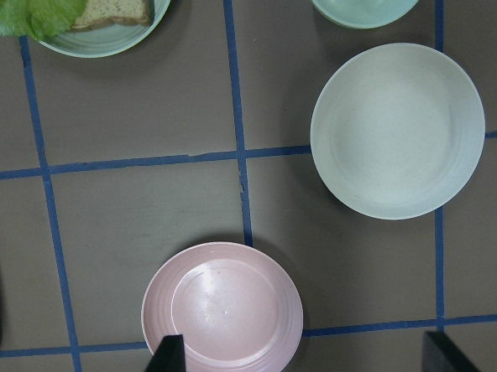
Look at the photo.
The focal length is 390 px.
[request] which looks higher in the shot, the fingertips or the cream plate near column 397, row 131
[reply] The cream plate near column 397, row 131.
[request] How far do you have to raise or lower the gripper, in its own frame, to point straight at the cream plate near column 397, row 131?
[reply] 108 mm up.
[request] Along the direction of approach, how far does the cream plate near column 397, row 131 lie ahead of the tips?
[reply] Approximately 327 mm.
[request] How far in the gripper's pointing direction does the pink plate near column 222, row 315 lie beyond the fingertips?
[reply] Approximately 339 mm.
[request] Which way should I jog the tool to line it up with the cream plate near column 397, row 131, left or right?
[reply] Right.
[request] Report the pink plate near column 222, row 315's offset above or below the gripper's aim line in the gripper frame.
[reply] 130 mm down.
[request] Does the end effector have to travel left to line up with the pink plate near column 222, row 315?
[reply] Yes.
